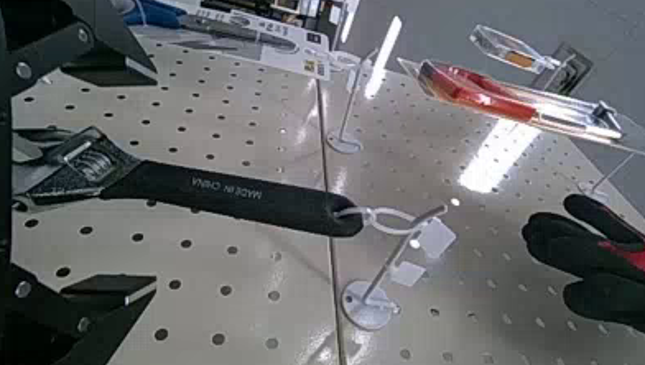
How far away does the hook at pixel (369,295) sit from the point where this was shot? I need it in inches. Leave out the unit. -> 8.5
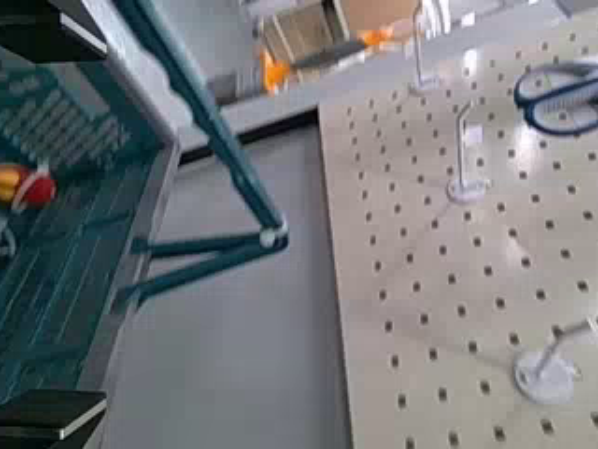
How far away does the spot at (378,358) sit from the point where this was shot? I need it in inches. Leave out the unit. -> 12.2
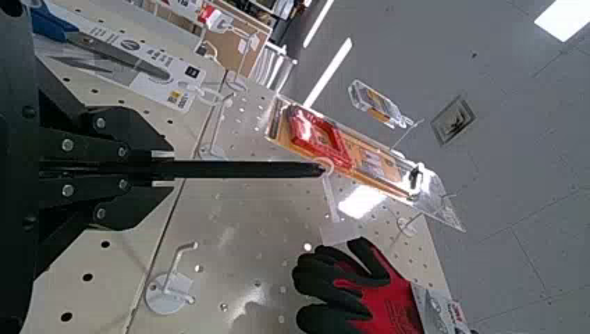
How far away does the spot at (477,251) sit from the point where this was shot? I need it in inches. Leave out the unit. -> 55.7
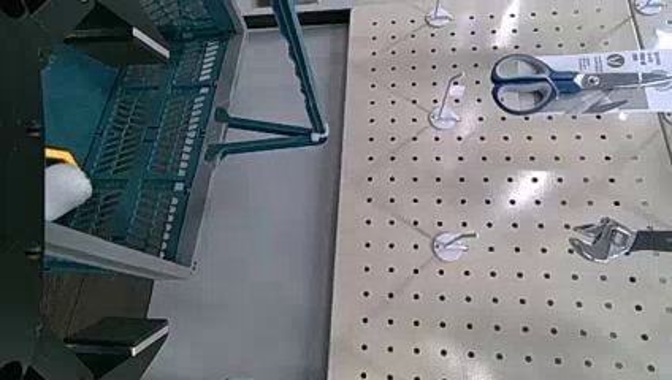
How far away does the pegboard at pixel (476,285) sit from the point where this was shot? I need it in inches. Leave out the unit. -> 15.3
